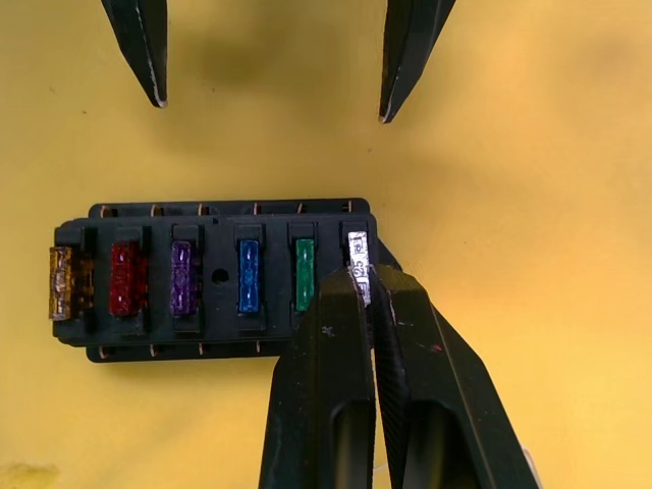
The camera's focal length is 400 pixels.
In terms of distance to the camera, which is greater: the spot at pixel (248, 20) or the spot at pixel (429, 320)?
The spot at pixel (248, 20).

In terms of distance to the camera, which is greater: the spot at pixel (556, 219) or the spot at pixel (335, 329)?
The spot at pixel (556, 219).

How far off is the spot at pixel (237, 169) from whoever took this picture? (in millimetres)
143 mm.

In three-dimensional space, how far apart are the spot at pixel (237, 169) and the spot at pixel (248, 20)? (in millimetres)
56 mm.

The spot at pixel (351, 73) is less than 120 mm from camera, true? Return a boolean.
False

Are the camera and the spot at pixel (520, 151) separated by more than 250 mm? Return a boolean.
False

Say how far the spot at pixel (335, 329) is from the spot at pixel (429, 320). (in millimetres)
17 mm.

